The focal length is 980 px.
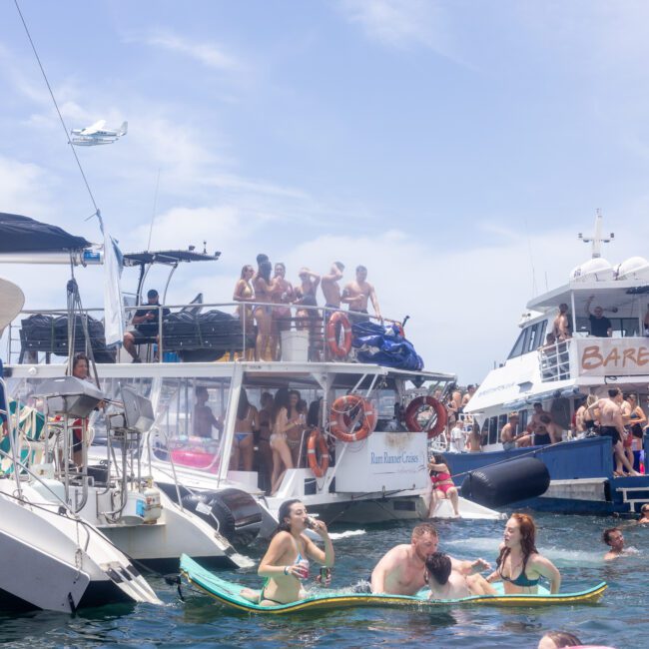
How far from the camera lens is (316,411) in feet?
55.1

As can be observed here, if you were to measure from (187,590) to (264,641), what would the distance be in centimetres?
224

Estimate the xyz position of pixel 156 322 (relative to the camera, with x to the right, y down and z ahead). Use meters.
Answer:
(-2.91, -0.04, 16.88)

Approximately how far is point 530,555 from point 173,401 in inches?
306

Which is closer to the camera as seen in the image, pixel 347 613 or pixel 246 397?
pixel 347 613

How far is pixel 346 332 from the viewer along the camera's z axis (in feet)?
54.0

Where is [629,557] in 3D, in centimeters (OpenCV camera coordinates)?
(423, 323, 1353)

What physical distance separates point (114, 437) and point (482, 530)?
7.91 m

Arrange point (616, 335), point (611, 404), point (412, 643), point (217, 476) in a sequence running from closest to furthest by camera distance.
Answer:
point (412, 643), point (217, 476), point (611, 404), point (616, 335)

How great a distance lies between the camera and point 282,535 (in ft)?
31.0

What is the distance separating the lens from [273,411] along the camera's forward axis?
16.3m

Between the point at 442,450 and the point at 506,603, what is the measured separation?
17771mm

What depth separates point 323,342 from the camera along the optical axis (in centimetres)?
1631

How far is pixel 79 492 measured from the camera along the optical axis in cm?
1120

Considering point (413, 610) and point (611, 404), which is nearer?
point (413, 610)

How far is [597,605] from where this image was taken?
9.93m

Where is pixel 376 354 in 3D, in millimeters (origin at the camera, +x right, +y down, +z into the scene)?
(921, 535, 17156)

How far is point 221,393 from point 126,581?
671 centimetres

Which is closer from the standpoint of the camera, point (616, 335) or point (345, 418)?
point (345, 418)

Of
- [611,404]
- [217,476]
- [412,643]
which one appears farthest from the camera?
[611,404]

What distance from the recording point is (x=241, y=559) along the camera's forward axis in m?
12.5

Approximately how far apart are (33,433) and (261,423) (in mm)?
4530

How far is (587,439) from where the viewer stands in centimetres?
1933
